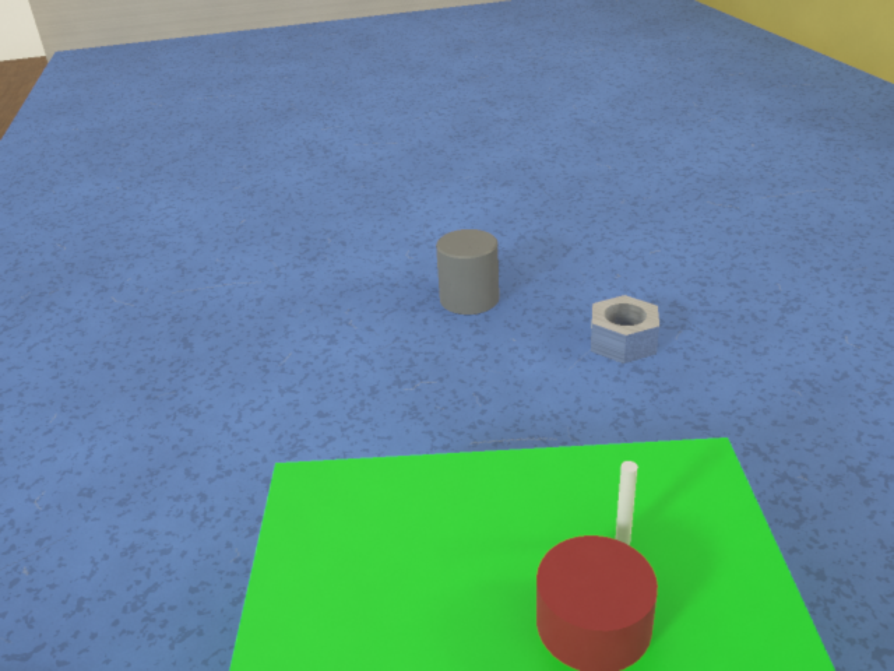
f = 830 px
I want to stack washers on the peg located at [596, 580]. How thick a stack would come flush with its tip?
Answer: 1.7cm
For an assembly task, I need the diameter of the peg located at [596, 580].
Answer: 3.0cm
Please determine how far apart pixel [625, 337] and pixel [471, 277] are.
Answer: 8.8cm
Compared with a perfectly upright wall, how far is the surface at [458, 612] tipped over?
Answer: 90 deg
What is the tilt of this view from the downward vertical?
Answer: 56 deg
